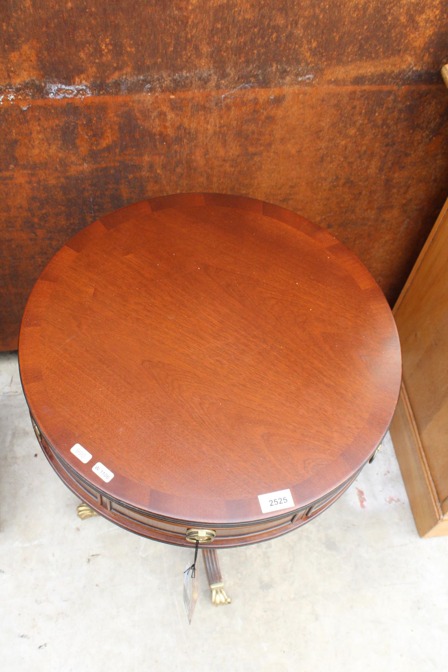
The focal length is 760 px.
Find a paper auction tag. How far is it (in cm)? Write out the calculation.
Pixel: (190, 590)
Opposite edges: (190, 566), (190, 623)
Span in pixels = 623 - 566 = 57 px
Physical span ≈ 7.8 cm
Distance from the camera = focal length · physical span / span in pixels = 760 · 7.8 / 57 = 104.0 cm
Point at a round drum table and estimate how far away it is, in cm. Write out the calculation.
Pixel: (207, 368)
Opposite edges: (21, 341), (398, 395)
Span in pixels = √((398 - 21)² + (395 - 341)²) = 381 px
Physical span ≈ 49.5 cm
Distance from the camera = focal length · physical span / span in pixels = 760 · 49.5 / 381 = 98.7 cm
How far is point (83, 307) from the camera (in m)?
1.018
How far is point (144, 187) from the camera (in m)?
1.243
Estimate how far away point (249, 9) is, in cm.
105.2
